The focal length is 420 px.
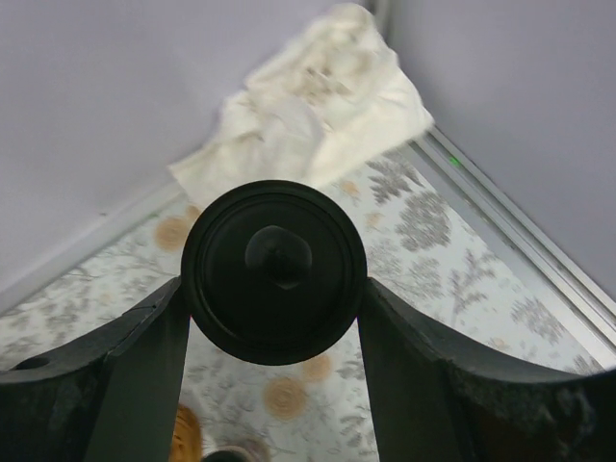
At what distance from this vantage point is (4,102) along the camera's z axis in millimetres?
281

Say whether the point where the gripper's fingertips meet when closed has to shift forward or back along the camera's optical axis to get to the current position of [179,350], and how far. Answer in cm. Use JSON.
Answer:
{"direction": "back", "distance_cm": 2.6}

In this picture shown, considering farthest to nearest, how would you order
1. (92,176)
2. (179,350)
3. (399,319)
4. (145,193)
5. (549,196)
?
(145,193), (549,196), (92,176), (179,350), (399,319)

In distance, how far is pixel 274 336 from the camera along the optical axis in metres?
0.133

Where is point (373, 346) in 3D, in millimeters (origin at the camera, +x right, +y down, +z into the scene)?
(19, 34, 123)

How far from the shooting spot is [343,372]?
38.4 centimetres

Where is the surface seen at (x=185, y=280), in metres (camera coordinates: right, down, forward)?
(-0.039, 0.016, 0.131)

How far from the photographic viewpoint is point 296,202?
0.457 ft

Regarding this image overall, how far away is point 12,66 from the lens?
0.267 meters

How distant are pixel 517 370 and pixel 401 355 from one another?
0.031 metres

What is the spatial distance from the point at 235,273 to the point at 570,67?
332 millimetres

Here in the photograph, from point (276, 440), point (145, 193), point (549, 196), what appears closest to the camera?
point (276, 440)

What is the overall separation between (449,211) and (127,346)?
1.303ft

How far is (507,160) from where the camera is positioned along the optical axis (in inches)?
17.51

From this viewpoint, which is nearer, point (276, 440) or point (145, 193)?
point (276, 440)

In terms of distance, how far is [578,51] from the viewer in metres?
0.320

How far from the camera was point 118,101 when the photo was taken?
1.137ft

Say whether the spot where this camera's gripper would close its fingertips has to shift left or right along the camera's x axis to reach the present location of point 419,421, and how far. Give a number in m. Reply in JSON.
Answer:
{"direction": "right", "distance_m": 0.035}

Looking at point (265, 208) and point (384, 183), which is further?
point (384, 183)

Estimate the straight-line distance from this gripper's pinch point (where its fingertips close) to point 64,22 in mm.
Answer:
250

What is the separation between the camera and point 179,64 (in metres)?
0.357

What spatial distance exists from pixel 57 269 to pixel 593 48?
527 mm

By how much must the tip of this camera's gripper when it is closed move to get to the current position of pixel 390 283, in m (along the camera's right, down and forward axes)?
(0.091, 0.031, 0.262)

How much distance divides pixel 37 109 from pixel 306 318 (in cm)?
29.3

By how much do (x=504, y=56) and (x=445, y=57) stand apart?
7.0 centimetres

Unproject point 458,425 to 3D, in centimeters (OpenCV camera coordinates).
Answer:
(2.3, 3.1, 6.6)

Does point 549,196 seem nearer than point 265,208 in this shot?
No
